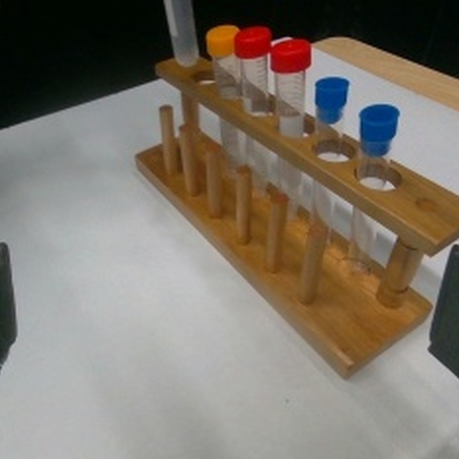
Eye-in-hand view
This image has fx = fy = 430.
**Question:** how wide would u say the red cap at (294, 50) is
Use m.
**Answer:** 0.019 m

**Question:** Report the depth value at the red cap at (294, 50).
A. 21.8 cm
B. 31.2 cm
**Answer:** A

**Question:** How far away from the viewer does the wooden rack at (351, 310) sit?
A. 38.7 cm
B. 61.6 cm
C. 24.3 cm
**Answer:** C

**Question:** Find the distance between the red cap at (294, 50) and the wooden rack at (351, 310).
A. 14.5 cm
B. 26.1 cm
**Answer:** A

